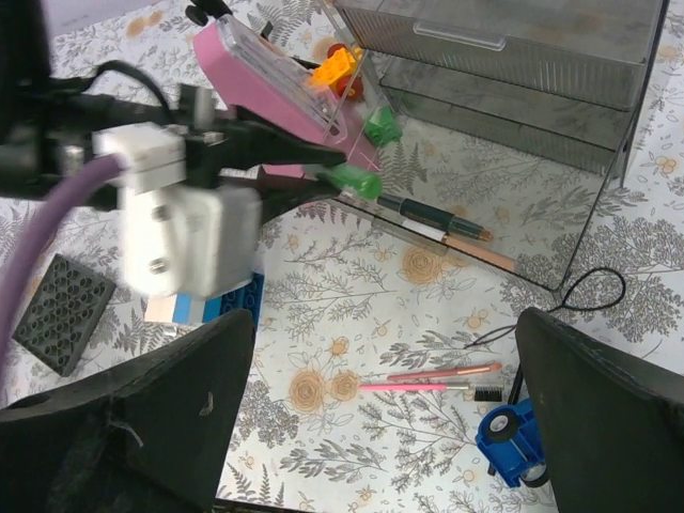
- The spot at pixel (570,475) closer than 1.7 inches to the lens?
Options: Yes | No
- No
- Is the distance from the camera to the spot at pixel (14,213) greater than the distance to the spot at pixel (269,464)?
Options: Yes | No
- Yes
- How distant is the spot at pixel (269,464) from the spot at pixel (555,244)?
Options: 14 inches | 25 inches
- 14 inches
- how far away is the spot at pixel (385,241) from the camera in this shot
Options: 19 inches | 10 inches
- 19 inches
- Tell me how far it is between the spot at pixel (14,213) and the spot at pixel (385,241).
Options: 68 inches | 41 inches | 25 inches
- 25 inches
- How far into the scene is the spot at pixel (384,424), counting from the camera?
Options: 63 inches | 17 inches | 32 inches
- 17 inches
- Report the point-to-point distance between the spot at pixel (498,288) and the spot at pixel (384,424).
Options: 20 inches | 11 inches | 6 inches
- 6 inches
